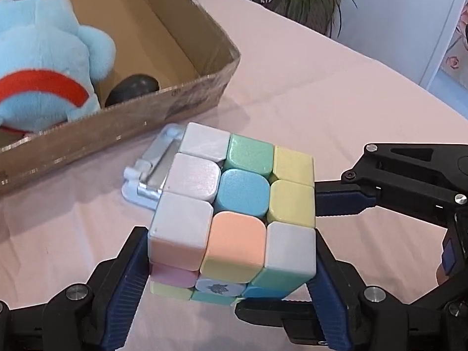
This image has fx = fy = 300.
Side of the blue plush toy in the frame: left.
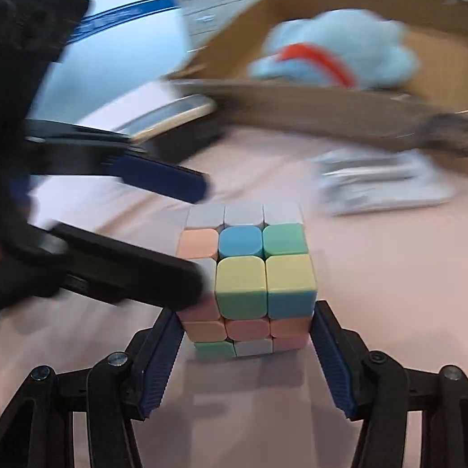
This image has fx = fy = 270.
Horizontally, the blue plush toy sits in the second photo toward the right.
